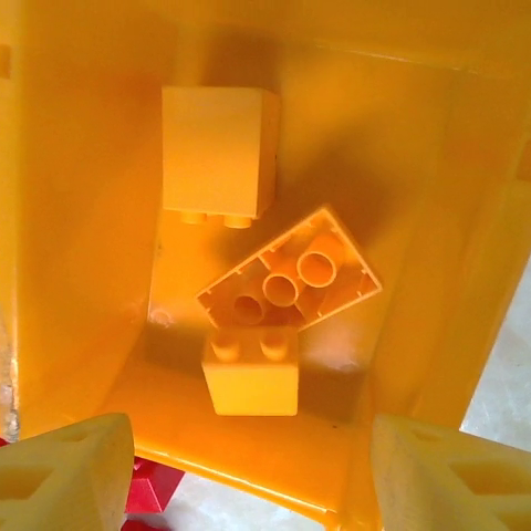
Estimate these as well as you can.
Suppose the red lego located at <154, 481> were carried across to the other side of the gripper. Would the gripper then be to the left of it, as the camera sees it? Yes
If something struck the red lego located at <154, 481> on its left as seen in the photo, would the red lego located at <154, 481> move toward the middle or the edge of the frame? The middle
